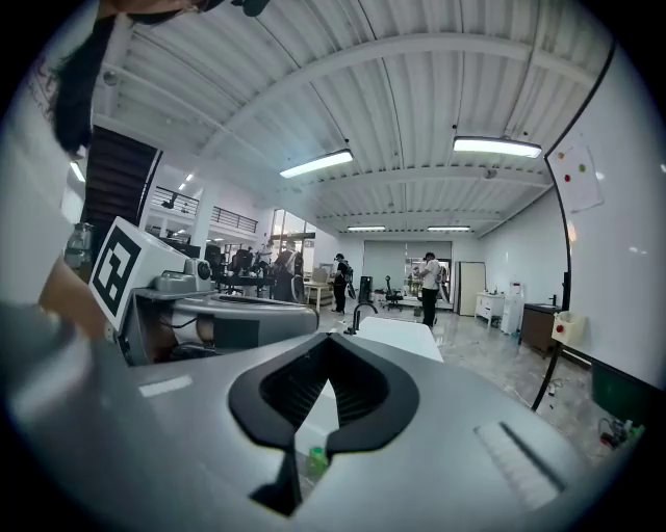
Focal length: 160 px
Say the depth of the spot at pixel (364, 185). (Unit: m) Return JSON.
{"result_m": 2.48}
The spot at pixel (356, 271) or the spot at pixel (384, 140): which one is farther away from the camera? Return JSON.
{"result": "spot at pixel (356, 271)"}
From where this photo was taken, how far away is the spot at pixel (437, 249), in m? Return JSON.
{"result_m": 4.24}
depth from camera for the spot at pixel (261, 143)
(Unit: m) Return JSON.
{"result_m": 1.80}
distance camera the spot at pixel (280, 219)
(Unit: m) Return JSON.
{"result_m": 4.19}
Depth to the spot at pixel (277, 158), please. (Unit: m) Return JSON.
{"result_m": 2.12}
